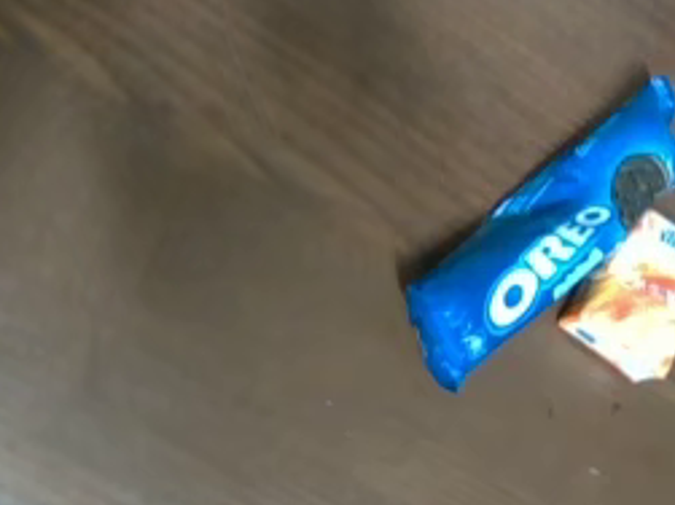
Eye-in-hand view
I need to know which is nearer the camera, the spot at (x=286, y=428) or the spot at (x=506, y=25).
[1] the spot at (x=286, y=428) [2] the spot at (x=506, y=25)
Answer: 1
Report the depth value at the spot at (x=248, y=124).
[1] 10.1 inches [2] 16.6 inches [3] 6.1 inches
Answer: 2
Estimate, in the real 3D scene, the distance from the spot at (x=423, y=20) to the spot at (x=286, y=428).
[1] 8.7 inches [2] 18.3 inches
Answer: 1
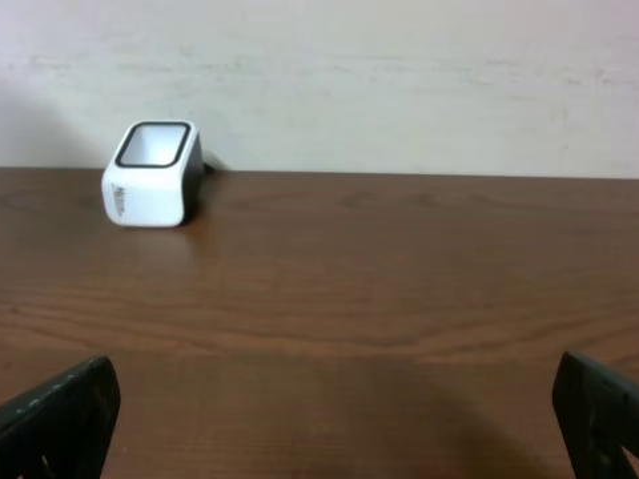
I need to know which is nearer the camera, the spot at (x=213, y=345) or the spot at (x=593, y=234).
[1] the spot at (x=593, y=234) [2] the spot at (x=213, y=345)
Answer: 2
Report the depth value at the spot at (x=466, y=268).
[1] 8.1 inches [2] 16.1 inches [3] 32.0 inches [4] 4.0 inches
Answer: 2
Estimate, in the real 3D scene, the distance from the spot at (x=244, y=33) to the spot at (x=593, y=234).
[1] 18.1 inches [2] 37.1 inches [3] 8.9 inches [4] 4.4 inches
Answer: 1
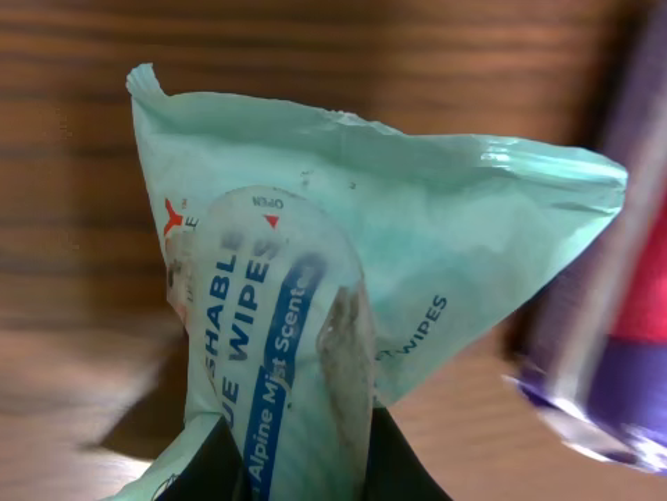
I need to know which is nearer the camera, the spot at (x=336, y=247) or the spot at (x=157, y=436).
[1] the spot at (x=336, y=247) [2] the spot at (x=157, y=436)
Answer: 1
Report the depth value at the spot at (x=106, y=259).
[1] 7.3 inches [2] 4.0 inches
Answer: 2
Estimate, in the real 3D scene, the distance from the spot at (x=613, y=21) to the spot at (x=302, y=25).
[1] 3.6 inches [2] 13.7 inches [3] 7.1 inches
Answer: 1
